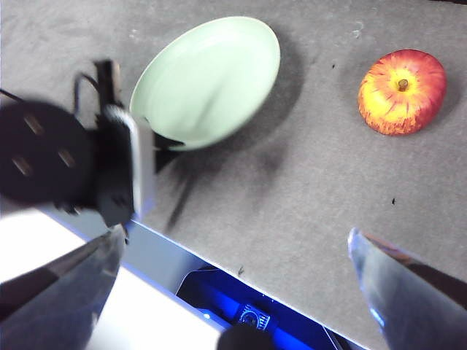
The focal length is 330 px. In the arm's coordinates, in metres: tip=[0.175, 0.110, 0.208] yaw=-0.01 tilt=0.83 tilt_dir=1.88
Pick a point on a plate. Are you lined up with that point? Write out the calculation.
Plate: at (208, 76)
Going straight down, the gripper lands at: (305, 281)
Error right in the picture: about -0.105 m
Error up in the picture: about 0.254 m
Picture right, in the arm's axes = (cos(yaw), sin(yaw)) = (cos(-0.01), sin(-0.01)) = (1.000, -0.010)
Picture up, in the arm's axes = (-sin(yaw), cos(yaw)) = (0.010, 1.000)
Move = error right * picture right + error up * picture up = -0.105 * (1.000, -0.010) + 0.254 * (0.010, 1.000) = (-0.102, 0.255) m
Target = tip + move = (0.175, 0.110) + (-0.102, 0.255) = (0.073, 0.365) m
Length of the move = sqrt((-0.102)^2 + 0.255^2) = 0.275 m
Lined up (within 0.02 m)? 0.275 >= 0.02, so no
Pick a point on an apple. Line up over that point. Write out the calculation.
Apple: at (403, 91)
Going straight down, the gripper lands at: (305, 281)
Error right in the picture: about 0.101 m
Error up in the picture: about 0.144 m
Picture right, in the arm's axes = (cos(yaw), sin(yaw)) = (cos(-0.01), sin(-0.01)) = (1.000, -0.010)
Picture up, in the arm's axes = (-sin(yaw), cos(yaw)) = (0.010, 1.000)
Move = error right * picture right + error up * picture up = 0.101 * (1.000, -0.010) + 0.144 * (0.010, 1.000) = (0.102, 0.143) m
Target = tip + move = (0.175, 0.110) + (0.102, 0.143) = (0.277, 0.253) m
Length of the move = sqrt(0.102^2 + 0.143^2) = 0.176 m
Lined up before moving (within 0.02 m)? 0.176 >= 0.02, so no
